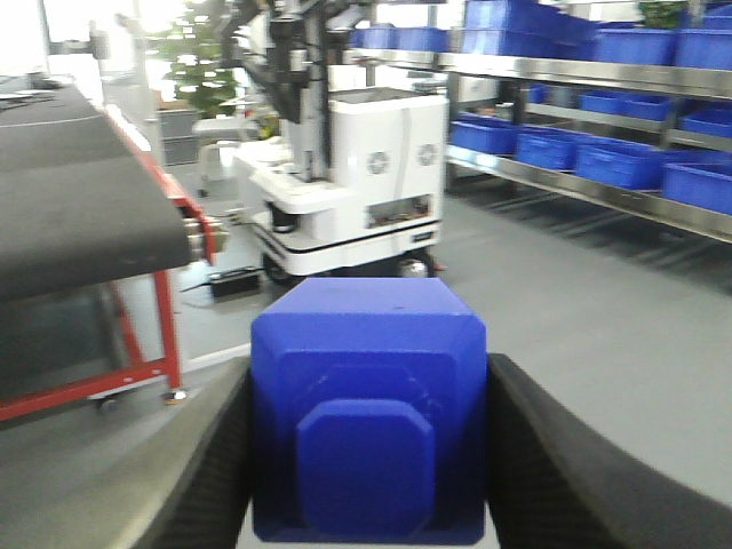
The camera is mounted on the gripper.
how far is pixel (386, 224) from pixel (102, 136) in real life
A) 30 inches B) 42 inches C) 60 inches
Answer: B
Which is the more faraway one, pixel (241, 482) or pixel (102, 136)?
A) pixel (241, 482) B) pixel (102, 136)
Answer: B
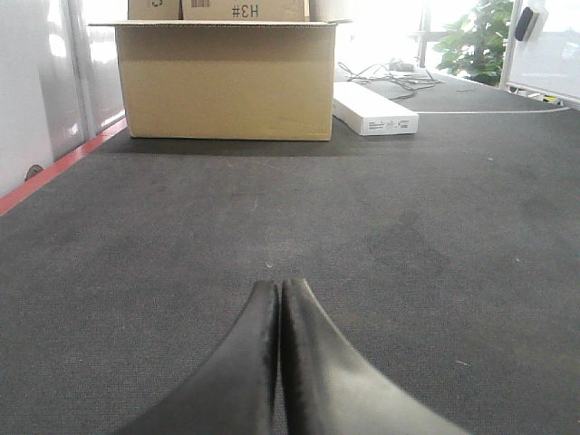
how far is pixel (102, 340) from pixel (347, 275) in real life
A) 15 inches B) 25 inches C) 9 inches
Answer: C
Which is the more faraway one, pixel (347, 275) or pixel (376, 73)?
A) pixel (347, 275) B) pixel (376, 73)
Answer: B
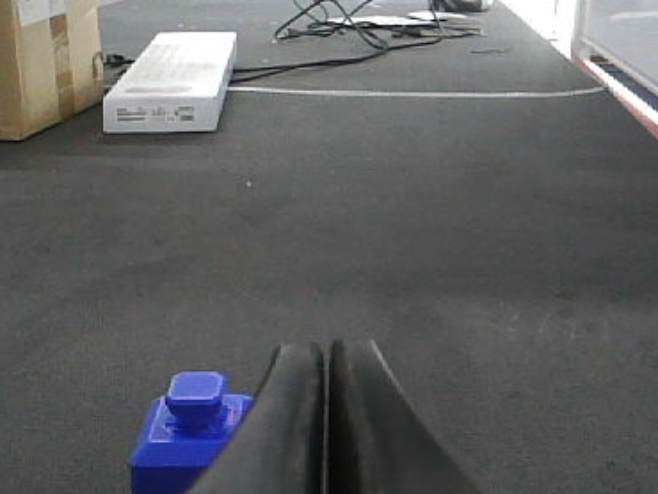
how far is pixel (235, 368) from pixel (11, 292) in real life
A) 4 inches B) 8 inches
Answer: B
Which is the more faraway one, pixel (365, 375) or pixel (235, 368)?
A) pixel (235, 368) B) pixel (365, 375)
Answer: A
